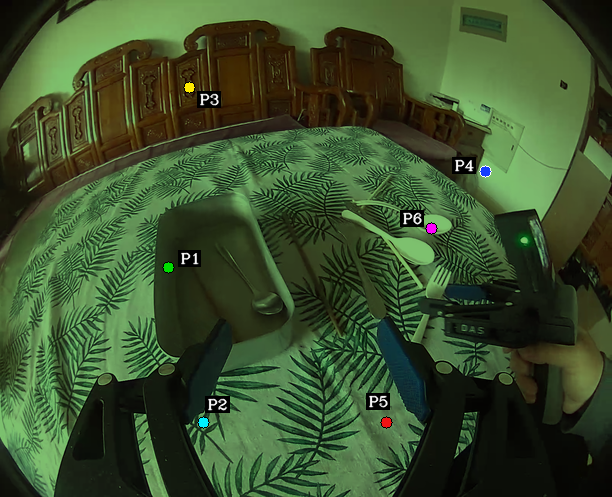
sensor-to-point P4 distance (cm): 136.8
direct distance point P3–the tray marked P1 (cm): 119.3
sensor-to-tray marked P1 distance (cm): 24.4
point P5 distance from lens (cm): 16.7
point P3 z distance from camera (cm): 86.8
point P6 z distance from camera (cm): 35.0
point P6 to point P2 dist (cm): 40.8
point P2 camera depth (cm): 15.8
